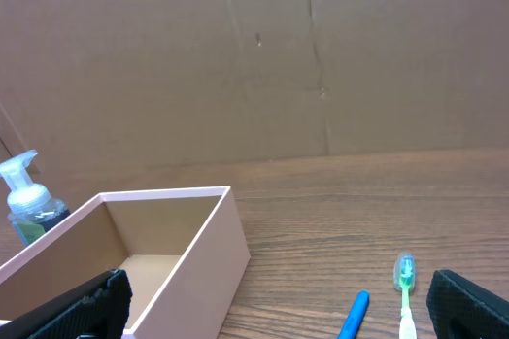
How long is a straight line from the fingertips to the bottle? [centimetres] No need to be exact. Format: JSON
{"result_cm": 42}
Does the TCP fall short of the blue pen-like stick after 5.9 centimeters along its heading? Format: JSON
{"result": true}
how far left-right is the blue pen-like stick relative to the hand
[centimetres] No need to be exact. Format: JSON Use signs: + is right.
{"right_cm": 7}
